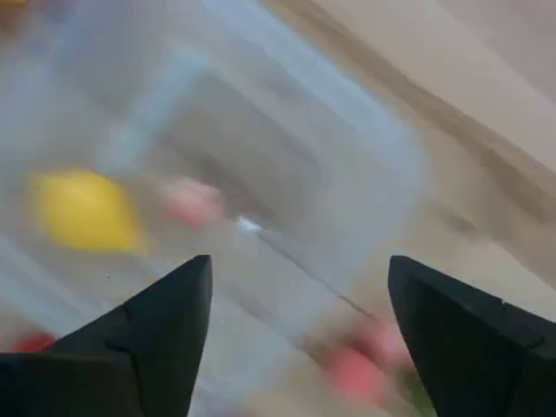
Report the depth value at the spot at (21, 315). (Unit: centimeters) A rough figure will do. About 25 centimeters
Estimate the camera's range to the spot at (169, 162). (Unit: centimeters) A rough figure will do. About 24 centimeters
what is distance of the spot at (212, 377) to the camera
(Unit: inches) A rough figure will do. About 10 inches
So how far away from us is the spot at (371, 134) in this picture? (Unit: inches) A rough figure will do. About 9 inches
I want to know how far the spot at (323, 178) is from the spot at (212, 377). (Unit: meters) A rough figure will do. About 0.15 meters
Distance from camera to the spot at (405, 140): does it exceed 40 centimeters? Nope
